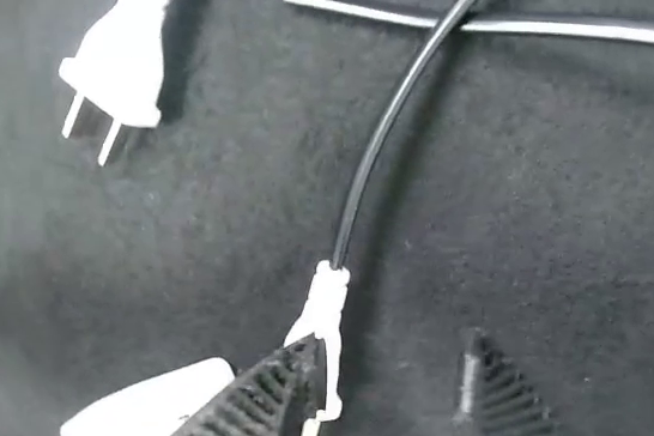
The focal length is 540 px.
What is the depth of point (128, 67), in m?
0.134
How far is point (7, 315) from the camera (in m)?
0.168
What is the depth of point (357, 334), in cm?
15.0
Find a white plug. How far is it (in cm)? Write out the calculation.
Pixel: (114, 72)
Opposite edges: (59, 75), (161, 85)
Apparent span = √((161 − 59)² + (85 − 75)²) = 102 px
Real span ≈ 2.6 cm
Depth = focal length × real span / apparent span = 540 × 2.6 / 102 = 13.8 cm
